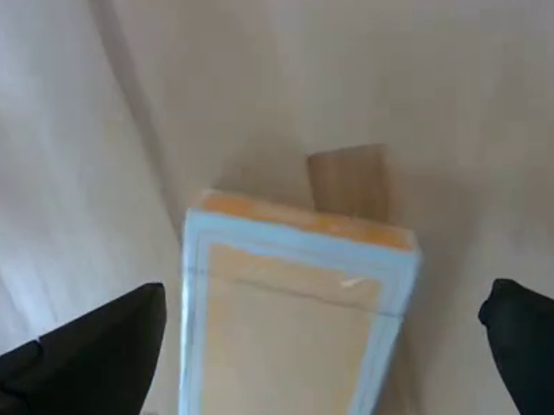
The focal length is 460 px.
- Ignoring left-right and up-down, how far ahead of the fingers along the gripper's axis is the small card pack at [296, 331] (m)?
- Around 0.023 m forward.
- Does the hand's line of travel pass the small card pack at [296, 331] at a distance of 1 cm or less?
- no
